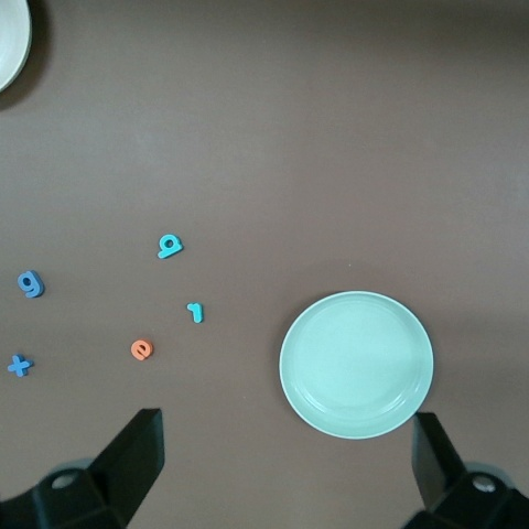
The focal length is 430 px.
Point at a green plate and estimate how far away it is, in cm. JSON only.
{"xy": [357, 363], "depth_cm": 56.8}
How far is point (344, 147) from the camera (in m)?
0.541
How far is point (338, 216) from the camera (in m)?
0.551
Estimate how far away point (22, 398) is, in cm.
57.9
